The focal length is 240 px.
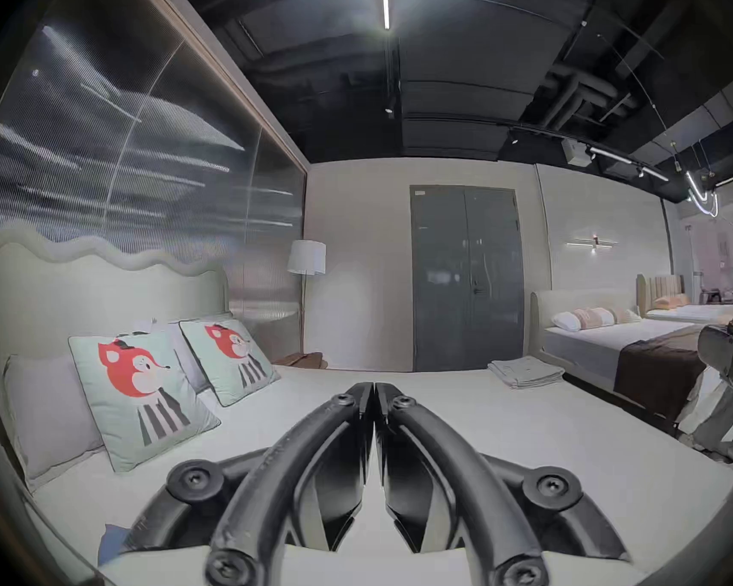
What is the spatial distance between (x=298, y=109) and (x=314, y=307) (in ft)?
9.83

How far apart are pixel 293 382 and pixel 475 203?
2.86m

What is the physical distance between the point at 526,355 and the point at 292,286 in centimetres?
305.4

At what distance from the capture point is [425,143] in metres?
2.59

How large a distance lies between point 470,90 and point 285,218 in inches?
91.57

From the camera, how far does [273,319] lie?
2279 millimetres

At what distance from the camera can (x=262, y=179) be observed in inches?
79.98

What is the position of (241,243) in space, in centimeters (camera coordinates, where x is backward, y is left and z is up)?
(-177.1, 100.9, 39.0)

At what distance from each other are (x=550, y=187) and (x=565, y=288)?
1.44 metres

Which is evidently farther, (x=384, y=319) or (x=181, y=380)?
(x=384, y=319)

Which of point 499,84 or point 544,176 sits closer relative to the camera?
point 499,84

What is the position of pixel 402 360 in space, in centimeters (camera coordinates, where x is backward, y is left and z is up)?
(-285.5, -42.9, -82.5)

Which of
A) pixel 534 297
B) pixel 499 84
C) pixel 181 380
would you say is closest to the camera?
pixel 181 380

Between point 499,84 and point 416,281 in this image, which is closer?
point 499,84

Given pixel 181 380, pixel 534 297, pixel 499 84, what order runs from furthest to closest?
pixel 534 297
pixel 499 84
pixel 181 380

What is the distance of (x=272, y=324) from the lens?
224.6 centimetres

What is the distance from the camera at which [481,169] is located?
2.74 m

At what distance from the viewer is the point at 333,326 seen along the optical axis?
2.96 m

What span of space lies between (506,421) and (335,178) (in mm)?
3189

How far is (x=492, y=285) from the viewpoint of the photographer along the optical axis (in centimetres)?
272.2

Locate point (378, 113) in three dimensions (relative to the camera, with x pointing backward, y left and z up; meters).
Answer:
(-2.944, -0.148, 2.654)

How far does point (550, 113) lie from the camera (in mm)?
2080

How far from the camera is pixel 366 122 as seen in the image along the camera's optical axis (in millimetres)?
2961
